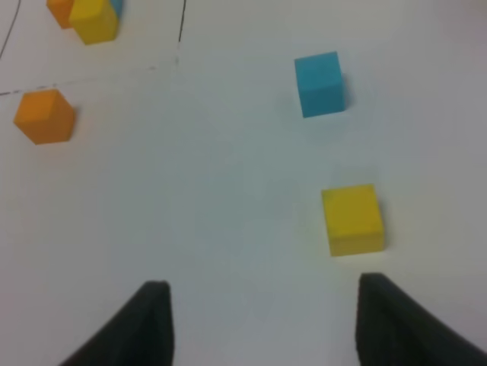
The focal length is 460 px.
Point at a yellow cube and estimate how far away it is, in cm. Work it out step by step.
Position in the image: (352, 213)
Edges: (348, 187), (359, 253)
Apparent size = √((359 − 348)² + (253 − 187)²) = 67 px
Physical size ≈ 5.1 cm
Depth = focal length × physical size / apparent size = 460 × 5.1 / 67 = 35.0 cm
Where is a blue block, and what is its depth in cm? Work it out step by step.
Position in the image: (318, 72)
Edges: (315, 56), (325, 114)
Apparent size = √((325 − 315)² + (114 − 56)²) = 59 px
Physical size ≈ 5.3 cm
Depth = focal length × physical size / apparent size = 460 × 5.3 / 59 = 41.3 cm
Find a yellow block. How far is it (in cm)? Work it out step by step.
Position in the image: (93, 19)
Edges: (70, 22), (117, 22)
Apparent size = 117 − 70 = 47 px
Physical size ≈ 5.5 cm
Depth = focal length × physical size / apparent size = 460 × 5.5 / 47 = 53.8 cm
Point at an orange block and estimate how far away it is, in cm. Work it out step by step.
Position in the image: (44, 117)
Edges: (41, 91), (48, 143)
Apparent size = √((48 − 41)² + (143 − 91)²) = 52 px
Physical size ≈ 5.4 cm
Depth = focal length × physical size / apparent size = 460 × 5.4 / 52 = 47.8 cm
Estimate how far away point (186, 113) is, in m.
0.475
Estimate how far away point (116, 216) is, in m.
0.426
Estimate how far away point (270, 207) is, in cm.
39.4
